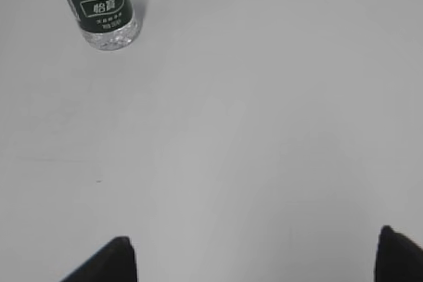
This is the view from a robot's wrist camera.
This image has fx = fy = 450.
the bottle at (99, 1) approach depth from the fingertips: 0.38 m
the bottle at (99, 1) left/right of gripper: Left
